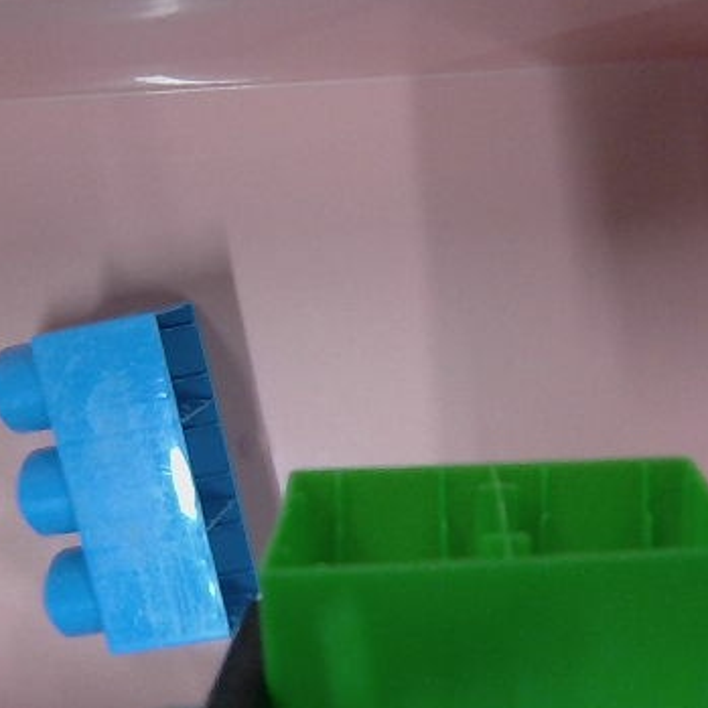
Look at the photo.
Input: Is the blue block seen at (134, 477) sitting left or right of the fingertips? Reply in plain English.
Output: The answer is left.
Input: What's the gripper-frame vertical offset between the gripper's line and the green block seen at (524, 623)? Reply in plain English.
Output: Estimate: 2.2 centimetres up.
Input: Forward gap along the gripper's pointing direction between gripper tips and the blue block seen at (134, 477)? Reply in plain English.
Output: 9.9 centimetres forward.
